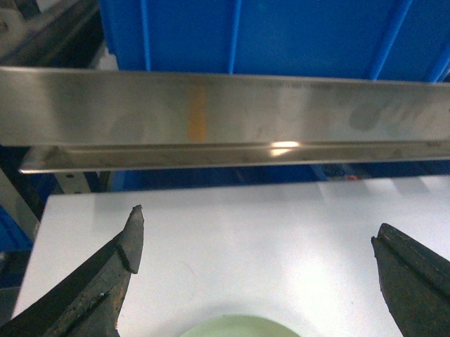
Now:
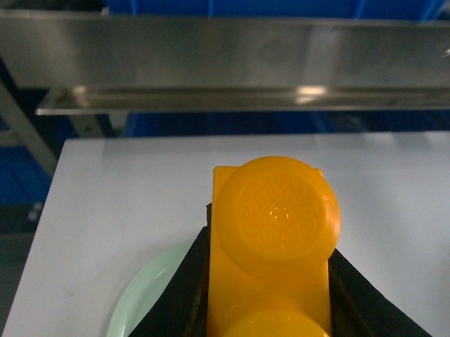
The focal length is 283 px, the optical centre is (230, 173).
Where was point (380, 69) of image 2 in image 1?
[392, 123]
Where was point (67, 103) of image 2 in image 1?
[56, 160]
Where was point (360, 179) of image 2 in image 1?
[369, 229]
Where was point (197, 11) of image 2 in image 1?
[214, 68]
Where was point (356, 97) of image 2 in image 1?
[367, 149]
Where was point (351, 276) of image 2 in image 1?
on the gripper
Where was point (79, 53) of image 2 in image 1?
[80, 109]
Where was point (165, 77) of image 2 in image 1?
[174, 133]
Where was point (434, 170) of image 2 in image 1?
[438, 217]
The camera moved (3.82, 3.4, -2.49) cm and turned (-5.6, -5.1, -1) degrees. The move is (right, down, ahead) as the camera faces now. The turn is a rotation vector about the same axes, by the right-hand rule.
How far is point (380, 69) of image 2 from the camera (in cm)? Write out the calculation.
Match in image 1: (392, 123)
Lens distortion: small
With the camera's turn undone = (392, 123) rotated by (5.6, 5.1, 1) degrees = (433, 93)
Shift in x = 433 - 380 = 53 px
Pixels from centre = 433 - 230 = 203 px
Depth = (focal length × move right - pixels from centre × move ahead) / shift = (283 × 3.82 - 203 × (-2.49)) / 53 = (1081.06 - (-505.47)) / 53 = 1586.53 / 53 = 29.9 cm
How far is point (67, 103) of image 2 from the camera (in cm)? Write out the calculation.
Match in image 1: (56, 160)
Lens distortion: small
With the camera's turn undone = (56, 160) rotated by (5.6, 5.1, 1) degrees = (88, 131)
Shift in y = 131 - 103 = 28 px
Pixels from centre = 131 - 173 = -42 px
Depth = (focal length × move down - pixels from centre × move ahead) / shift = (283 × 3.4 - (-42) × (-2.49)) / 28 = (962.2 - 104.58) / 28 = 857.62 / 28 = 30.6 cm
